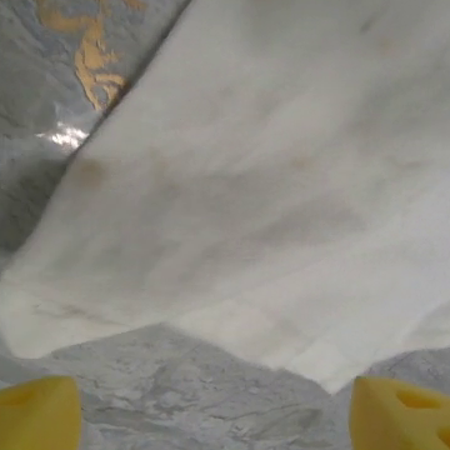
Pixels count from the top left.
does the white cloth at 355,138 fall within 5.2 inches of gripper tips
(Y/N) Y
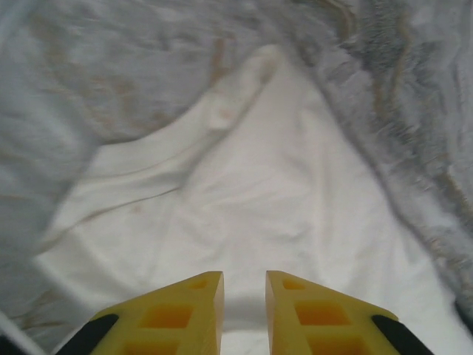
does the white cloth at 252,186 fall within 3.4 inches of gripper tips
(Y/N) N
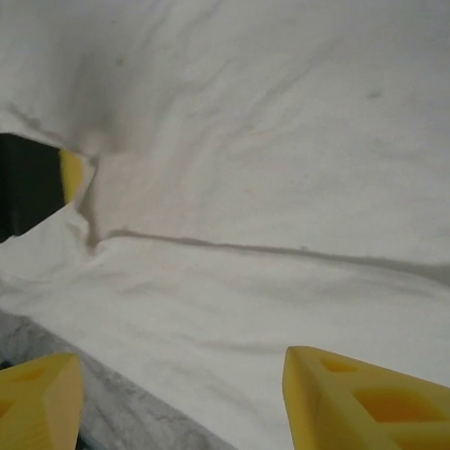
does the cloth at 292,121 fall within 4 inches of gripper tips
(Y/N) N
